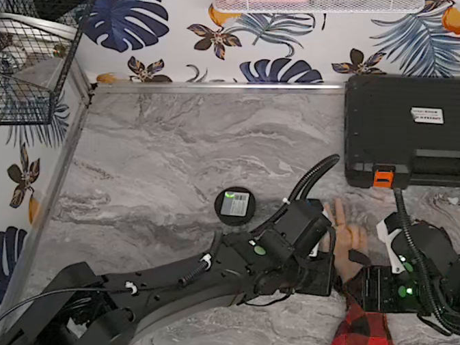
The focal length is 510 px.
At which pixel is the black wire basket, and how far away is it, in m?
(1, 52), 0.852 m
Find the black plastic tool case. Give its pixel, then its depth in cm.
(452, 133), 106.5 cm
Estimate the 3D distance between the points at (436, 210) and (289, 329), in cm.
38.0
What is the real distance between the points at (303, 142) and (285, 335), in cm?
42.9
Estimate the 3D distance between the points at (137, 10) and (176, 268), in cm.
74.8
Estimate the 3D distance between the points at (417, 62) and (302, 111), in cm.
30.5
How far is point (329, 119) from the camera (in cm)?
118.5
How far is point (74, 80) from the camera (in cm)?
121.6
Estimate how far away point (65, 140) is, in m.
1.19
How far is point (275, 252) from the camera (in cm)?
68.0
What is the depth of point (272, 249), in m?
0.69
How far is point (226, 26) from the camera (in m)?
1.15
